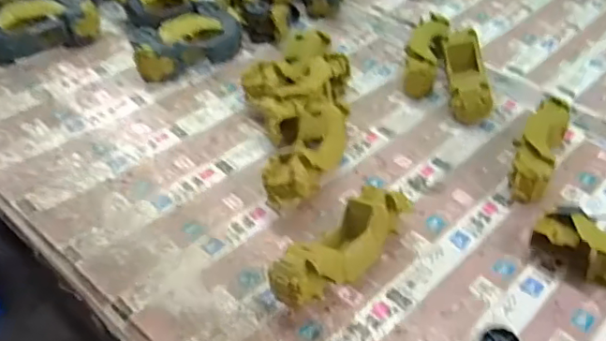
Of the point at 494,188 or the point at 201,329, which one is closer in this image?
the point at 201,329

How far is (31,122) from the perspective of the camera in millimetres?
802

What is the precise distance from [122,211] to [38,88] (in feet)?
0.943

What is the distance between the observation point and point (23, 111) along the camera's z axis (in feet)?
2.678

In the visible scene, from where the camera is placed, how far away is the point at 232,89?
83.6 cm

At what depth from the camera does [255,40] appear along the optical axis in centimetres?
95.2

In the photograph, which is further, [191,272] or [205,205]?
[205,205]

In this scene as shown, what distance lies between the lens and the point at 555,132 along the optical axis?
0.666m

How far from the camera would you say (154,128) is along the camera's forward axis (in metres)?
0.779

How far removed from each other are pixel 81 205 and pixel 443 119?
448 millimetres

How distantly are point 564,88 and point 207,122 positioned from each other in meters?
0.505

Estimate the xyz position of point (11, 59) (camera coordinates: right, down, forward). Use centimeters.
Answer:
(-39.0, -15.1, 88.2)

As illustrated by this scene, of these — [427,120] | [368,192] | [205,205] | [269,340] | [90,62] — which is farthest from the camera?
[90,62]

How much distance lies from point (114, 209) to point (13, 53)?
1.115ft

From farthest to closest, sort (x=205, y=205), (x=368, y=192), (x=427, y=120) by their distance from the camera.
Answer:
(x=427, y=120) → (x=205, y=205) → (x=368, y=192)

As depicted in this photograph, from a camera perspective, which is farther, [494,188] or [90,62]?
[90,62]

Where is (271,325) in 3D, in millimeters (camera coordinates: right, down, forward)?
(-27, 149, 547)

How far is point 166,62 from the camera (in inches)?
33.06

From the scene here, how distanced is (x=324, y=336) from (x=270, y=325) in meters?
0.054

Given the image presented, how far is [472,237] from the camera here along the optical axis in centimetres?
59.6

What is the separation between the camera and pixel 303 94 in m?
0.734

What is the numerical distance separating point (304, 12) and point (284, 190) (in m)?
0.453

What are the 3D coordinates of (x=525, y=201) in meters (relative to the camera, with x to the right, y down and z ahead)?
(0.256, 0.035, 0.608)
